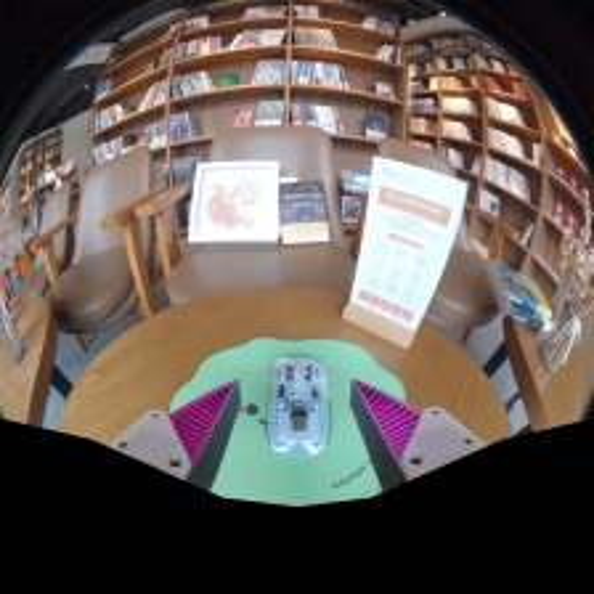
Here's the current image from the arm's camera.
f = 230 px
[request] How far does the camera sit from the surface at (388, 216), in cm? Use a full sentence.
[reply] The surface at (388, 216) sits 22.8 centimeters from the camera.
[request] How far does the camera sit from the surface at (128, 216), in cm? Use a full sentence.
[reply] The surface at (128, 216) sits 46.0 centimeters from the camera.
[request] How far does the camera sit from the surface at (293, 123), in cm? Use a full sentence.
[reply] The surface at (293, 123) sits 127.1 centimeters from the camera.
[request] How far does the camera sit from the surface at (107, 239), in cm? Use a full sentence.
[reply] The surface at (107, 239) sits 71.1 centimeters from the camera.
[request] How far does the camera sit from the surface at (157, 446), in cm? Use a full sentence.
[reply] The surface at (157, 446) sits 6.6 centimeters from the camera.
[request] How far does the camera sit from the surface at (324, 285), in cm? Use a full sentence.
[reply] The surface at (324, 285) sits 55.5 centimeters from the camera.
